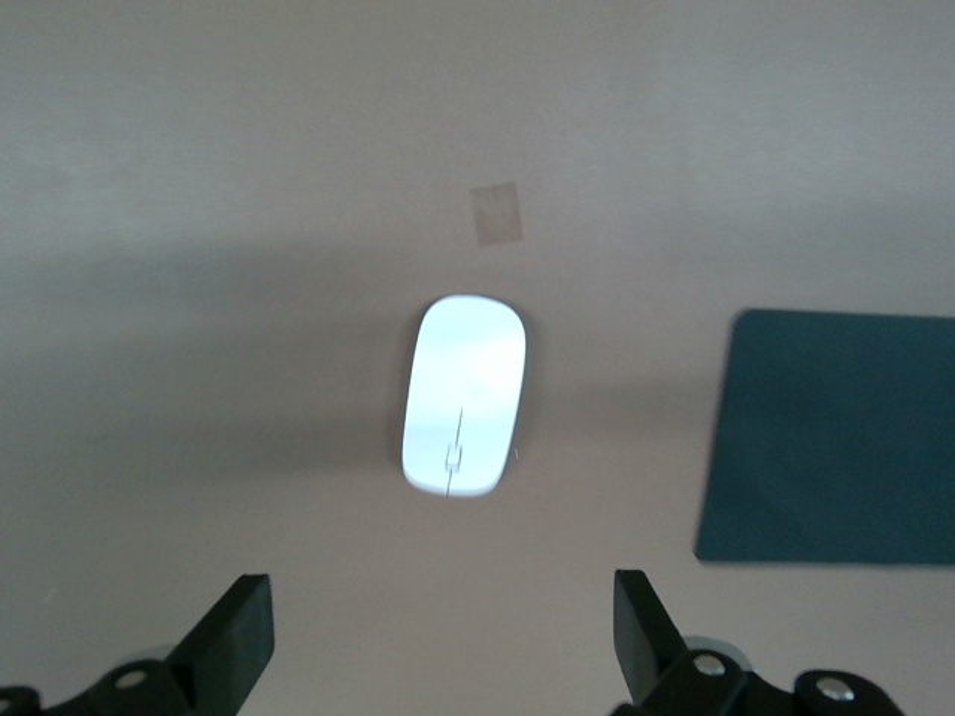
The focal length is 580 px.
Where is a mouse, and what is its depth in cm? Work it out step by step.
Pixel: (464, 394)
Endpoints: (448, 496), (479, 295)
Size in the image = √((479 - 448)² + (496 - 295)²) = 203 px
True size ≈ 11.6 cm
Depth = focal length · true size / size in the image = 580 · 11.6 / 203 = 33.1 cm
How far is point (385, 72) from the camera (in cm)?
28.2
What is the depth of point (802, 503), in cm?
35.0
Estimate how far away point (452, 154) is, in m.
0.293
